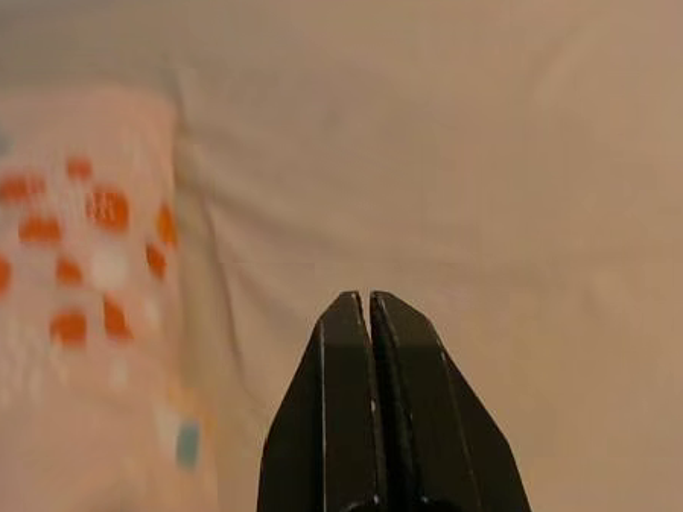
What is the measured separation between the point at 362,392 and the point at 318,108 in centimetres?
58.1

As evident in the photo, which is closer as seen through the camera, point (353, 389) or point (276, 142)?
point (353, 389)

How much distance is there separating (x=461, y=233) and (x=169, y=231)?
0.236 m

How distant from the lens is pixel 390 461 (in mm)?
77

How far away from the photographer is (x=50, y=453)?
29.9cm

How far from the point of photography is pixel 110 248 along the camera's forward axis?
390mm

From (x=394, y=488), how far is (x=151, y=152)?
0.468 metres

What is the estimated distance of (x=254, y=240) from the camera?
0.522 meters

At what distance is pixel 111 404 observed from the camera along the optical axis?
331 mm

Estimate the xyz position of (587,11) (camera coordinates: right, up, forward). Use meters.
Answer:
(0.313, 0.312, 0.780)

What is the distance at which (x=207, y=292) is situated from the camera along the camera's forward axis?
1.613ft

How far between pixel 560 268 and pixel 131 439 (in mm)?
339

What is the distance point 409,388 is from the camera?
0.264 feet

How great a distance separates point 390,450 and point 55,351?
0.302 m

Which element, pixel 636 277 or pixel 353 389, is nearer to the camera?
pixel 353 389

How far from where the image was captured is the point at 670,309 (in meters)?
0.465

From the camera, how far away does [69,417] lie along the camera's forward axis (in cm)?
31.4

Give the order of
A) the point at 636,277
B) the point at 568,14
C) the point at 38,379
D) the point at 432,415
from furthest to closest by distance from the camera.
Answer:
the point at 568,14 > the point at 636,277 > the point at 38,379 > the point at 432,415

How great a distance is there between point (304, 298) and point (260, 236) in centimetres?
7.7

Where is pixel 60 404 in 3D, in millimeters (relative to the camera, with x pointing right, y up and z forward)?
(-146, -77, 315)

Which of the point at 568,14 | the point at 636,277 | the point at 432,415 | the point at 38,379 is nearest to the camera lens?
the point at 432,415

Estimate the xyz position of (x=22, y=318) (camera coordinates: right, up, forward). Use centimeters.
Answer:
(-17.7, -3.4, 33.3)

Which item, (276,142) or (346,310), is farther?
(276,142)
